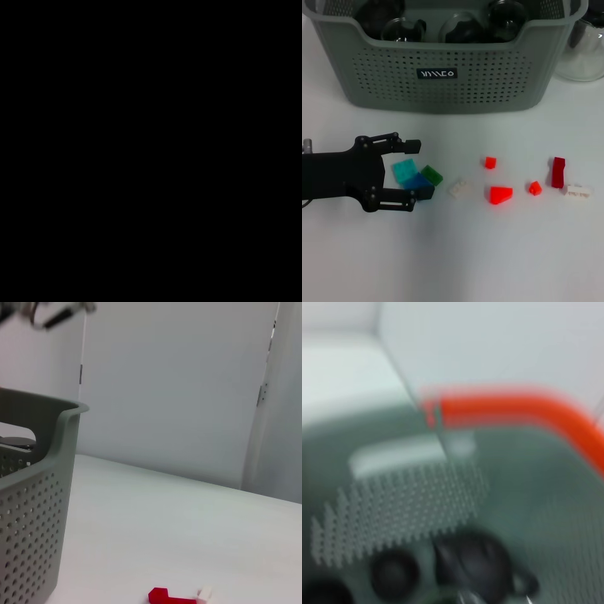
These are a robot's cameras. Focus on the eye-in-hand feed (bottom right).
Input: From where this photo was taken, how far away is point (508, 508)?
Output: 0.414m
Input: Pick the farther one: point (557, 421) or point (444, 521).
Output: Point (444, 521)
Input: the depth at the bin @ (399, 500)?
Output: 0.348m
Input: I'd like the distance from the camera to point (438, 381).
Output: 0.535m
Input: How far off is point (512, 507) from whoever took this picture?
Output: 0.409m
